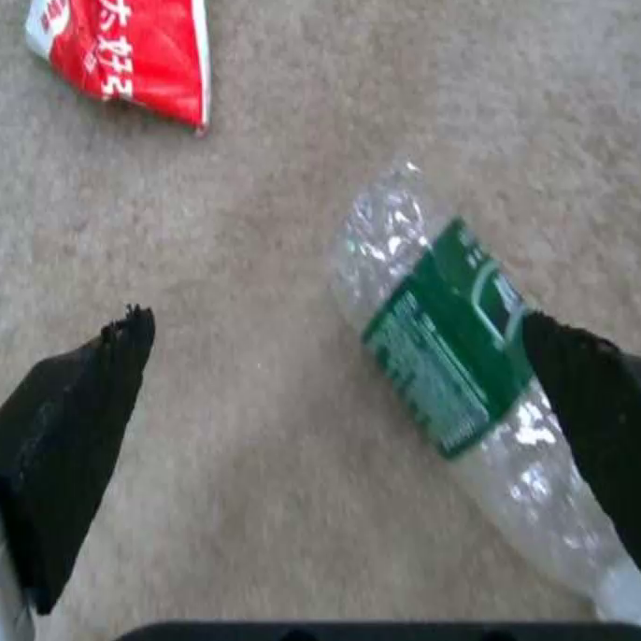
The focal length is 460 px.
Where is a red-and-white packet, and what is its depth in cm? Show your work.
Pixel: (126, 45)
Edge pixels: (47, 60), (210, 60)
Span in the image = 210 - 47 = 163 px
Real span ~ 8.4 cm
Depth = focal length * real span / span in the image = 460 * 8.4 / 163 = 23.7 cm
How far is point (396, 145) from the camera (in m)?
0.252
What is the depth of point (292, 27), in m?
0.269
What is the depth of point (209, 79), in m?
0.246
